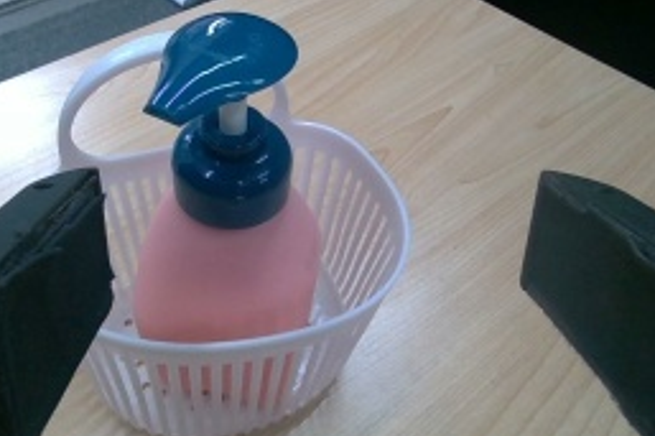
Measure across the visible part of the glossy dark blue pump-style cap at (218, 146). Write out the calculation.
Real size ≈ 6.1 cm
Opposite edges: (214, 225), (225, 13)
Apparent size = √((225 - 214)² + (225 - 13)²) = 212 px
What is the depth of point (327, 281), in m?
0.279
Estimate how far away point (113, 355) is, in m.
0.177
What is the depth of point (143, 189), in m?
0.230
